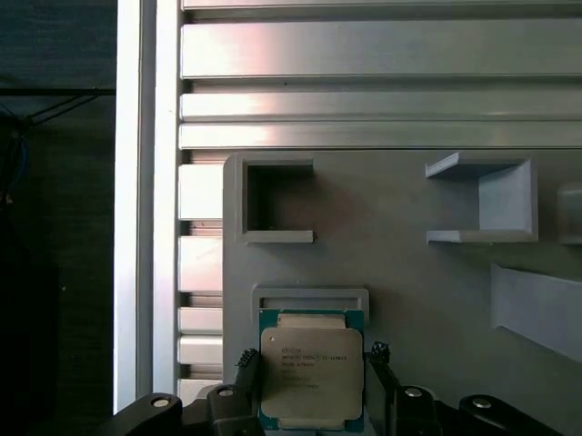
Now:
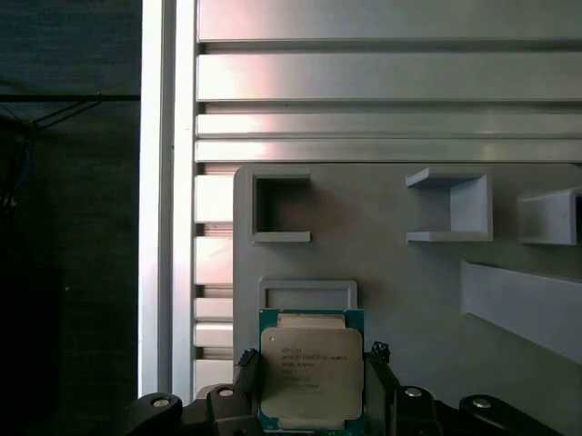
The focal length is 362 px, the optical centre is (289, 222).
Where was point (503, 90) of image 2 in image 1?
[541, 63]
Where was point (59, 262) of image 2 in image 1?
[56, 261]
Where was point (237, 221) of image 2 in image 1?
[227, 217]
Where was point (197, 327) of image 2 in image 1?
[182, 341]
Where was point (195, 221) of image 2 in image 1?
[179, 218]
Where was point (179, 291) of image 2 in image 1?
[161, 297]
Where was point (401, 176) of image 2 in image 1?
[421, 165]
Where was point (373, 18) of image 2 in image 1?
out of view
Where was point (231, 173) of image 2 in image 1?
[221, 162]
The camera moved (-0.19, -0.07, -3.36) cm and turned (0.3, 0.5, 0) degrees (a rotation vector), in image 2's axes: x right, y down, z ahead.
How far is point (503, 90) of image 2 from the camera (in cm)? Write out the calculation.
In image 1: (541, 63)
Lens distortion: small
With the camera's turn undone = (541, 63) rotated by (-0.3, -0.5, 0) degrees = (536, 66)
Parallax in x = 536 − 503 = 33 px
Pixels from centre = 536 − 289 = 247 px
Depth = (focal length × move right − pixels from centre × move ahead) / parallax = (362 × (-0.19) − 247 × (-3.36)) / 33 = (-68.78 − (-829.92)) / 33 = 761.14 / 33 = 23.1 cm
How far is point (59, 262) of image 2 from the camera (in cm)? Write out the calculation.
In image 1: (56, 261)
Lens distortion: small
With the camera's turn undone = (56, 261) rotated by (-0.3, -0.5, 0) degrees = (51, 263)
Parallax in x = 51 − 59 = -8 px, too small to triangulate
Depth by eye ≈ 108.7 cm
